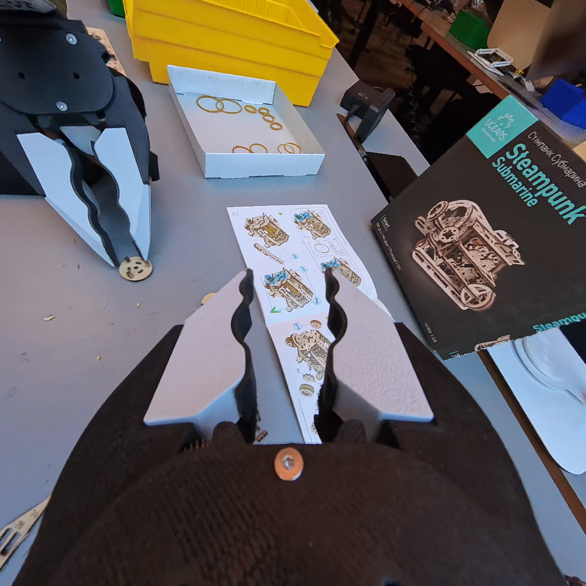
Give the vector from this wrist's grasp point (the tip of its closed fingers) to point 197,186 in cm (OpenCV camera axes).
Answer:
(-11.3, -11.4, 14.1)

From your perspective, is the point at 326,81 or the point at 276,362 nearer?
the point at 276,362

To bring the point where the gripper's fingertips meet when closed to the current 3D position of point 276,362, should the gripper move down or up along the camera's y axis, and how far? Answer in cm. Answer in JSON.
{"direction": "down", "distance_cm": 7.6}

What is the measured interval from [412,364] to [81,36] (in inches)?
10.95

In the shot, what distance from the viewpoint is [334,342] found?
3.39 inches

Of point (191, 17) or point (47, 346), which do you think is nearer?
point (47, 346)

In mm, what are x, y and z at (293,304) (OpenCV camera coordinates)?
(0, 12, 251)

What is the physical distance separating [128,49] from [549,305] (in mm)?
643

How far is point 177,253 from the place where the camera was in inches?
9.63

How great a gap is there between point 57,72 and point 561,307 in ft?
1.313

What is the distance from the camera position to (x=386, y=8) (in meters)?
1.845

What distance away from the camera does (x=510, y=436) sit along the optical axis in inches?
10.09

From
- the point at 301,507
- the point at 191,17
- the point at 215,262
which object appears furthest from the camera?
the point at 191,17

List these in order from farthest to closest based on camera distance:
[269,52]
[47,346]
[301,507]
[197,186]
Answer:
[269,52], [197,186], [47,346], [301,507]

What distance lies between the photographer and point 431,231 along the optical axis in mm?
276

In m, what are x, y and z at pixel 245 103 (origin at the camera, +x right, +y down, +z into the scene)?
(-0.079, -0.318, 0.412)

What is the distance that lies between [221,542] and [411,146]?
665mm

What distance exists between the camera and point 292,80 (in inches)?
16.46

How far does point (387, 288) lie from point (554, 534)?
0.265 metres

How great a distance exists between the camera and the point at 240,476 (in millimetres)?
48

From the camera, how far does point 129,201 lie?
0.654ft

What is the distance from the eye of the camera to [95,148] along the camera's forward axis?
184 millimetres

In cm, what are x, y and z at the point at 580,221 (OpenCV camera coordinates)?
(21.7, -5.4, 18.6)

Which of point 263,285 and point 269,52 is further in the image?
point 269,52

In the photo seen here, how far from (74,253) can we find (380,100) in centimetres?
51.5

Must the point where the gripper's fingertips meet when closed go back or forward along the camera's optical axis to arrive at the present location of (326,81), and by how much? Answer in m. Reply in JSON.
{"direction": "forward", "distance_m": 0.411}

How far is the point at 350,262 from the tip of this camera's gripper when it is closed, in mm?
167
